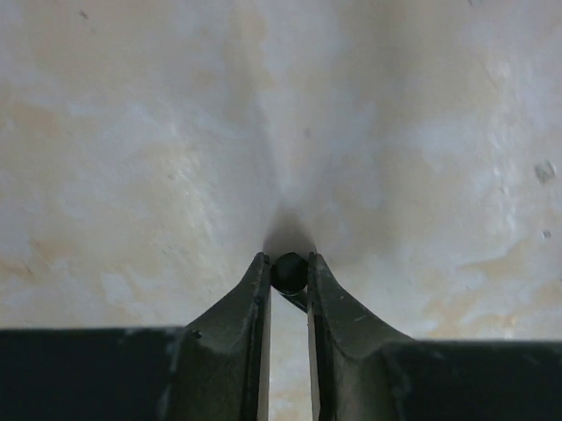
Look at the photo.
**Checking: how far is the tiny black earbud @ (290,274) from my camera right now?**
Close to 148 millimeters.

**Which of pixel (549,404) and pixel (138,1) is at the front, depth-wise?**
Closer: pixel (549,404)

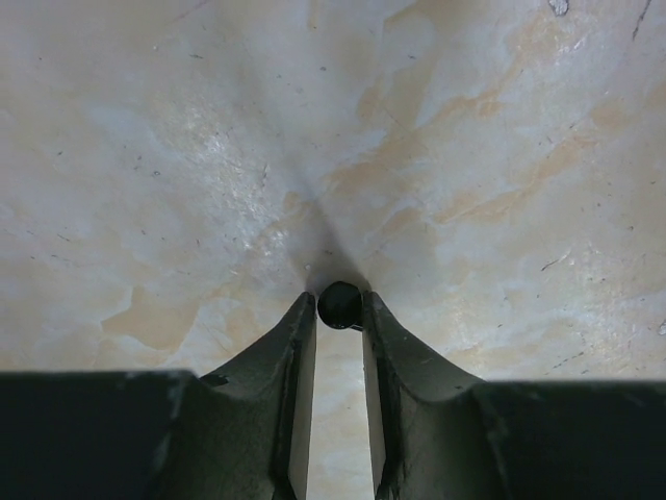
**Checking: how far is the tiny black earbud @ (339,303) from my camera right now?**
Close to 143 millimeters.

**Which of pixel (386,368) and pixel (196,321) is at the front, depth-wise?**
Closer: pixel (386,368)

